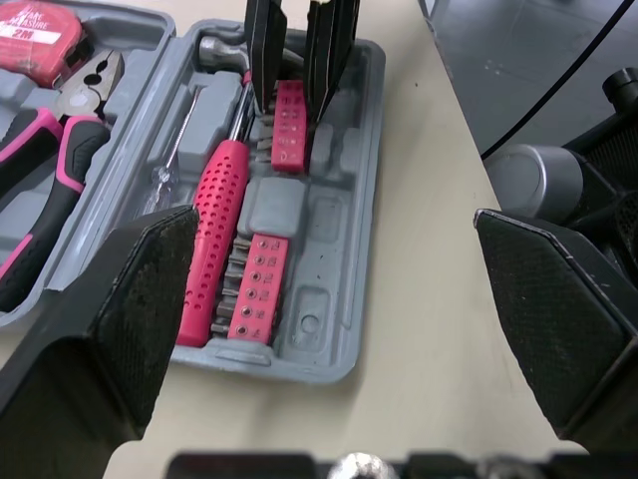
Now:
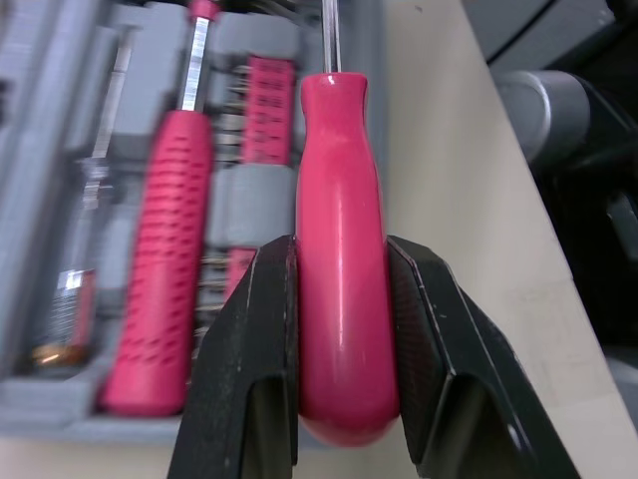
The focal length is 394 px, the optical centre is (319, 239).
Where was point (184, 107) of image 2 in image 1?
[232, 138]
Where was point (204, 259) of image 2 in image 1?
[233, 242]
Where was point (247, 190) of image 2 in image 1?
[270, 195]
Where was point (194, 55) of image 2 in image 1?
[243, 106]
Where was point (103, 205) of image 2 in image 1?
[165, 200]
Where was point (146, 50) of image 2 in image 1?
[210, 101]
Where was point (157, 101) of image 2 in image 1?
[214, 134]
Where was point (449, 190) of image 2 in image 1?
[434, 216]
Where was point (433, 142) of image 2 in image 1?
[424, 181]
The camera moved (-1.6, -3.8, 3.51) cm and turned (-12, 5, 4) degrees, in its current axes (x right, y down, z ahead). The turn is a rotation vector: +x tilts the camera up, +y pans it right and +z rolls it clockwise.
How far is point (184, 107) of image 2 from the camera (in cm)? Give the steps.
Match in image 1: (232, 138)
Lens distortion: small
Corrected for the turn = (232, 138) rotated by (12, -5, -4) degrees = (176, 48)
Shift in y = 48 − 107 = -59 px
Pixels from centre = 48 − 239 = -191 px
Depth = (focal length × move down − pixels from centre × move ahead) / shift = (394 × (-3.8) − (-191) × 3.51) / (-59) = (-1497.2 − (-670.41)) / (-59) = -826.79 / (-59) = 14.0 cm
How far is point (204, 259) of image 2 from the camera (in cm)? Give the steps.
Match in image 1: (233, 242)
Lens distortion: small
Corrected for the turn = (233, 242) rotated by (12, -5, -4) degrees = (192, 165)
Shift in y = 165 − 259 = -94 px
Pixels from centre = 165 − 239 = -74 px
Depth = (focal length × move down − pixels from centre × move ahead) / shift = (394 × (-3.8) − (-74) × 3.51) / (-94) = (-1497.2 − (-259.74)) / (-94) = -1237.46 / (-94) = 13.2 cm
